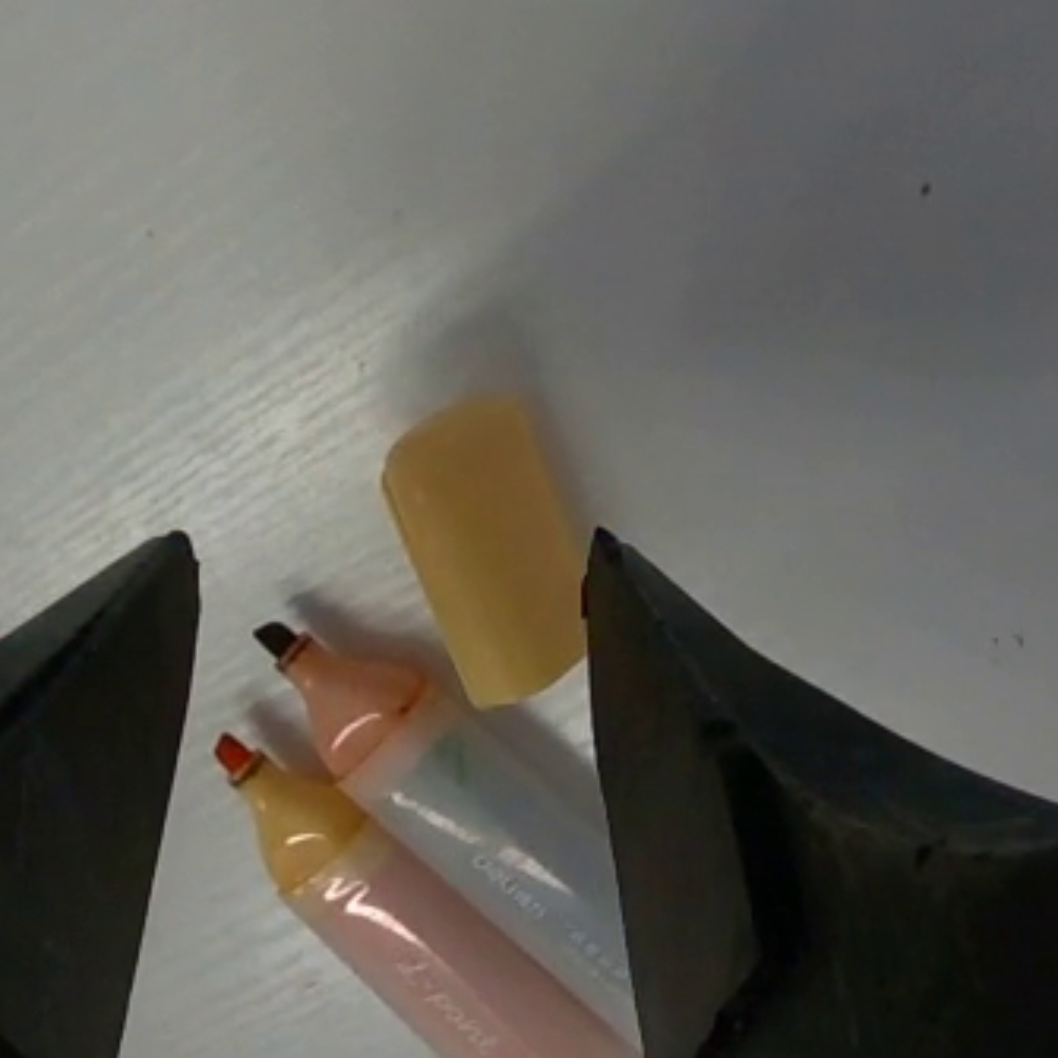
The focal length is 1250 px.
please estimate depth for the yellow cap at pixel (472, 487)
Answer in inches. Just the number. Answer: 6.8
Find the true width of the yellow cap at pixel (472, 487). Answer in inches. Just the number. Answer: 0.9
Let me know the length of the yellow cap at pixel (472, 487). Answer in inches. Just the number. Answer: 1.6
